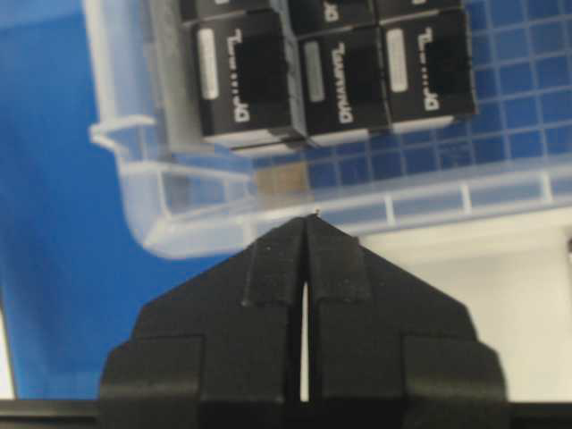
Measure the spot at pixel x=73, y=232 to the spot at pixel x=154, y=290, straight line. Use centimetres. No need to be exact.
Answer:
7 cm
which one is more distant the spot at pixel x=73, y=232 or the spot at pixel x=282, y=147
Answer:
The spot at pixel x=73, y=232
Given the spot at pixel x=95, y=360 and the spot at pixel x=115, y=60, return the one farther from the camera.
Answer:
The spot at pixel x=95, y=360
